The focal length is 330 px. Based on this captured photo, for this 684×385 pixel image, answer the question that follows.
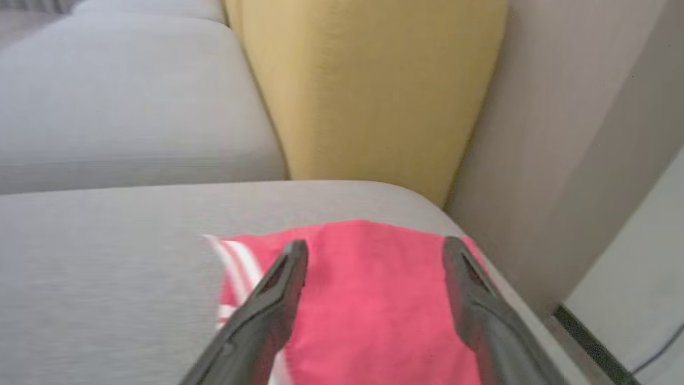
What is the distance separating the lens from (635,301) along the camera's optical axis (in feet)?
1.99

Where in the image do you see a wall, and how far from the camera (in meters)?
[579,87], 0.426 meters

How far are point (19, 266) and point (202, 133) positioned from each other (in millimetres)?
333

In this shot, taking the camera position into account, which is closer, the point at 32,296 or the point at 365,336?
the point at 365,336

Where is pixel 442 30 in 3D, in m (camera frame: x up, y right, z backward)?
(0.212, 0.132, -0.443)

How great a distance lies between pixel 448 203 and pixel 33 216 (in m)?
0.62

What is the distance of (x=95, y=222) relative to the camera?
304mm

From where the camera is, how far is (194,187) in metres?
0.38

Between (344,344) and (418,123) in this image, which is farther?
(418,123)

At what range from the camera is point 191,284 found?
0.828 ft

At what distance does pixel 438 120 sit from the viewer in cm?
51.7

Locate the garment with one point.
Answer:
(376,330)

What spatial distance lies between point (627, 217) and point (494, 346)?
75.7 centimetres

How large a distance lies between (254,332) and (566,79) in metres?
0.53

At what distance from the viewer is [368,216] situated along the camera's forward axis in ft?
1.23

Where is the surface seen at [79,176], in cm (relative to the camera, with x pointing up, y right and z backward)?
(2.0, -34.5, -46.1)

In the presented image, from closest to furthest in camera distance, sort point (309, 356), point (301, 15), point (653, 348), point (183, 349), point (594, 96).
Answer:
1. point (309, 356)
2. point (183, 349)
3. point (594, 96)
4. point (301, 15)
5. point (653, 348)

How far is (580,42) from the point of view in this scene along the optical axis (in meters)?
0.42

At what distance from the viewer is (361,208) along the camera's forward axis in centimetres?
38.9
